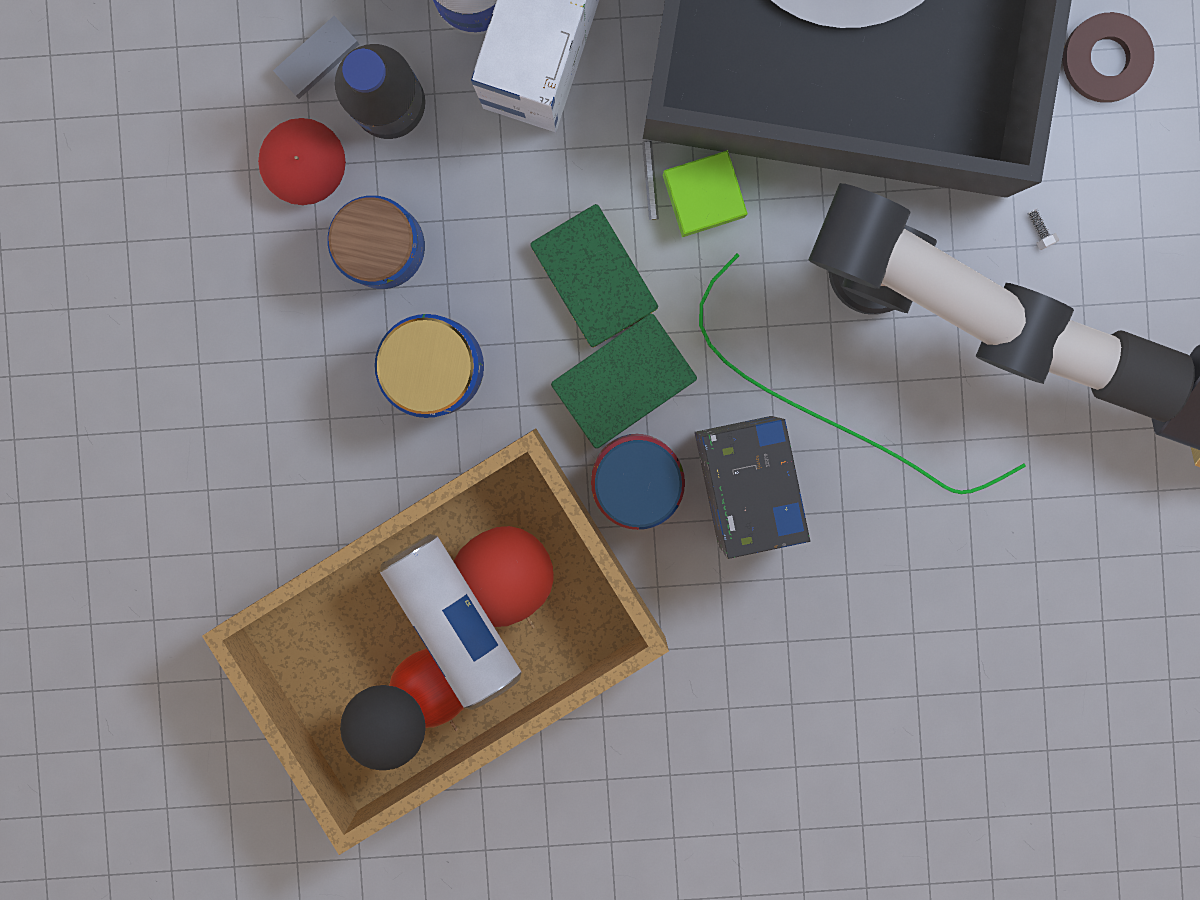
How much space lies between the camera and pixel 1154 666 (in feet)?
7.134

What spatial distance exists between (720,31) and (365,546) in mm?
509

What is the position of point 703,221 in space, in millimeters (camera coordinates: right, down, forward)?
(82, -181, 2111)

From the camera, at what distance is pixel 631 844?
7.148ft

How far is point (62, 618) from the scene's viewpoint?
2.174 m

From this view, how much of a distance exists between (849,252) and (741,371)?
29.8 centimetres

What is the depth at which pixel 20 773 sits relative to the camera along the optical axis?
2177mm

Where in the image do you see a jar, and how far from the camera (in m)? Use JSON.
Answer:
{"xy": [637, 481], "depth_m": 2.064}

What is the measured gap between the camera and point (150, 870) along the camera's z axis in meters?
2.179

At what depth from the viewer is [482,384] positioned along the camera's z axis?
2.168 meters

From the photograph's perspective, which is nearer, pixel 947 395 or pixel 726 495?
pixel 726 495

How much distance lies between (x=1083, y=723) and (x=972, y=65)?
0.543 m

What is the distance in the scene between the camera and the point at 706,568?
217.2 centimetres

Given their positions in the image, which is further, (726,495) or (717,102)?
(717,102)

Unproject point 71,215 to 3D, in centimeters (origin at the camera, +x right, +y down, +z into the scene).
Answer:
(-43.0, -19.1, 216.4)

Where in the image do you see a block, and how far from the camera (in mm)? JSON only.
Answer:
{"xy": [704, 193], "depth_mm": 2111}

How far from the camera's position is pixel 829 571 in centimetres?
217.2

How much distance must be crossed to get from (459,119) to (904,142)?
36.2 centimetres
